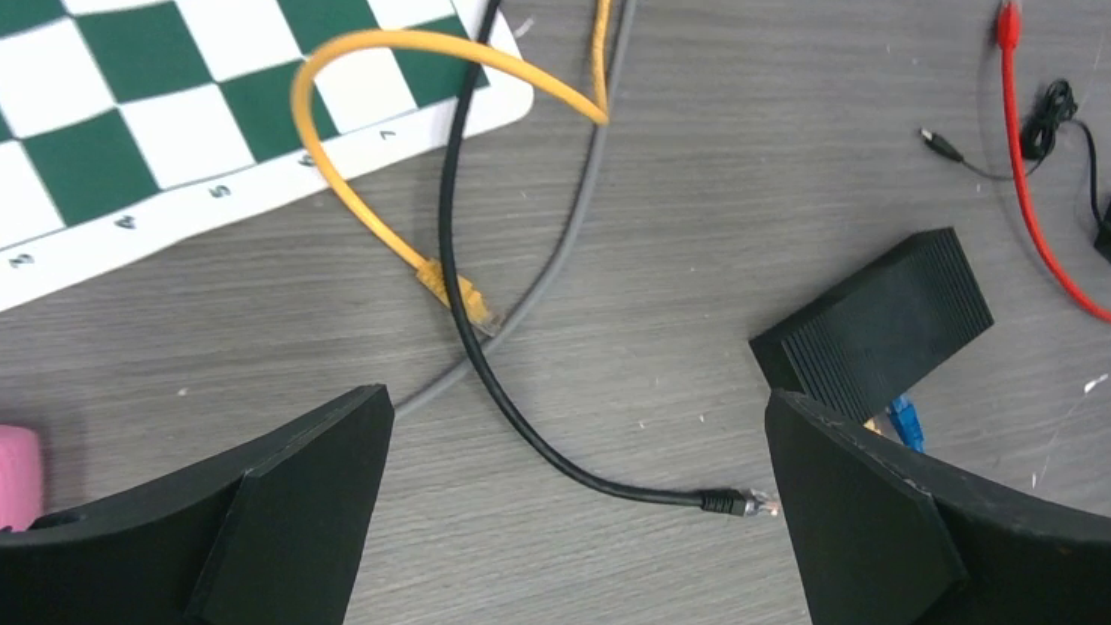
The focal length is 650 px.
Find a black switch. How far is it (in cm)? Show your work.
Pixel: (876, 329)
Edges: (843, 280), (913, 385)
Apparent size = √((913 - 843)² + (385 - 280)²) = 126 px
Real size ≈ 6.9 cm
Distance = focal length · real size / apparent size = 650 · 6.9 / 126 = 35.6 cm
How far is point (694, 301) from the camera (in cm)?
34.4
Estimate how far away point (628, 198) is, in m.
0.334
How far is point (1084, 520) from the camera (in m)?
0.074
